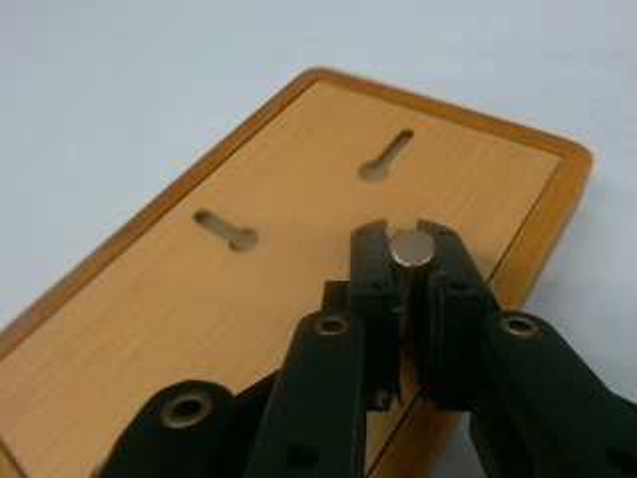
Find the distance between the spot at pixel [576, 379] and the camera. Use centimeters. Somewhere near 5.5 cm.
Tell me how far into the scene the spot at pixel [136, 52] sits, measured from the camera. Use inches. Somewhere near 10.8 in.
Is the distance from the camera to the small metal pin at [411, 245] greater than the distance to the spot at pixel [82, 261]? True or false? false
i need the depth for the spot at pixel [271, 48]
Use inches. The spot at pixel [271, 48] sits about 9.7 in away.
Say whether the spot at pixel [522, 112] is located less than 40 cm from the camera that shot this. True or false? true
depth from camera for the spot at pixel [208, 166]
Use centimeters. Around 18.4 cm.
